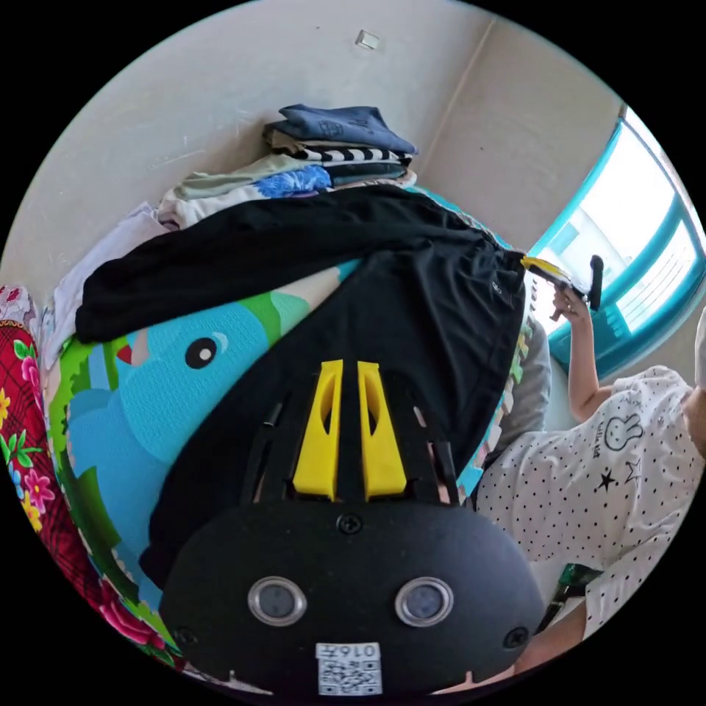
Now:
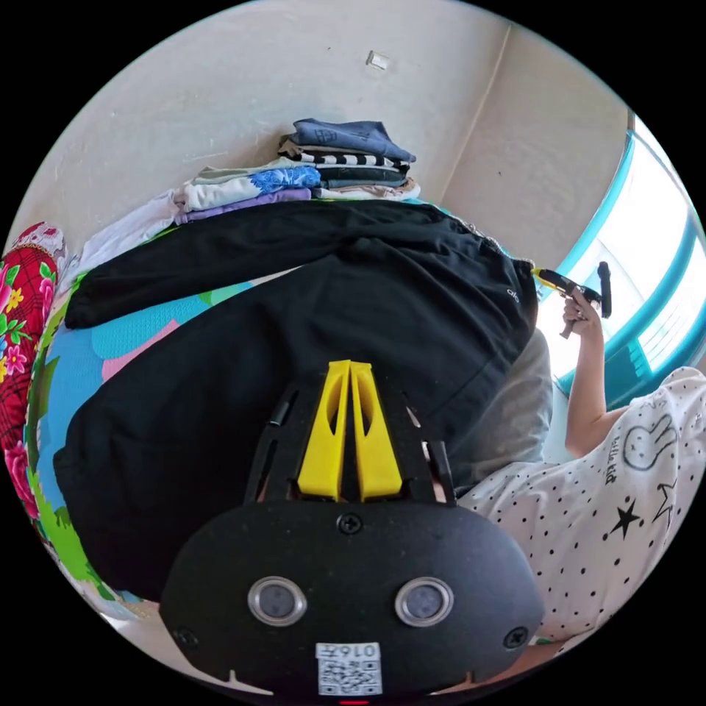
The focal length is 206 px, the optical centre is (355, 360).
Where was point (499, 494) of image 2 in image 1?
[520, 461]
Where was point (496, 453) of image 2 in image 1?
[511, 427]
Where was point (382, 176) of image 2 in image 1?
[386, 170]
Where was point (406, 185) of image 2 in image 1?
[405, 175]
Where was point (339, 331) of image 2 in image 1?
[426, 377]
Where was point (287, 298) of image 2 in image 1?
[375, 352]
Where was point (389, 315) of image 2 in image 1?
[453, 351]
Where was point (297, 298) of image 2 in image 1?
[384, 351]
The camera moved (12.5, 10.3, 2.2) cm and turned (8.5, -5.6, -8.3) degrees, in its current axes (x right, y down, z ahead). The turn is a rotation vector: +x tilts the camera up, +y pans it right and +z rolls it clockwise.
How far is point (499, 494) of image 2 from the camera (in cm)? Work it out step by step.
Same point in image 1: (520, 461)
Lens distortion: too large to triangulate
Estimated depth ≈ 22.5 cm
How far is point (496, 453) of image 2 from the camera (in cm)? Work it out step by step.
Same point in image 1: (511, 427)
Lens distortion: too large to triangulate
Estimated depth ≈ 32.7 cm
